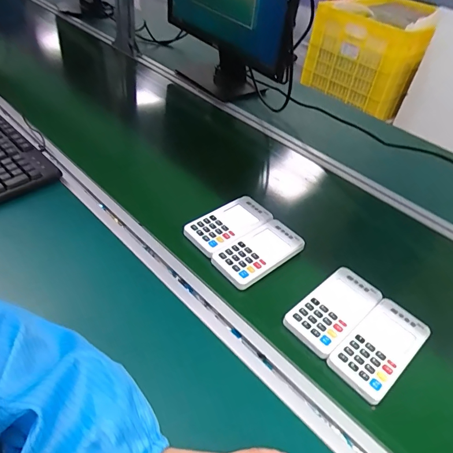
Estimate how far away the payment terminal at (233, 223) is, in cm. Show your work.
Edges: (193, 244), (258, 203)
True span: about 12.2 cm
Span in pixels = sqrt((258 - 193)^2 + (244 - 203)^2) = 77 px
Focal length: about 370 px
Depth = focal length * true span / span in pixels = 370 * 12.2 / 77 = 58.6 cm
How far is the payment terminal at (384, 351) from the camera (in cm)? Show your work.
Edges: (413, 315), (350, 386)
True span: about 11.8 cm
Span in pixels = sqrt((413 - 350)^2 + (386 - 315)^2) = 95 px
Depth = focal length * true span / span in pixels = 370 * 11.8 / 95 = 46.0 cm
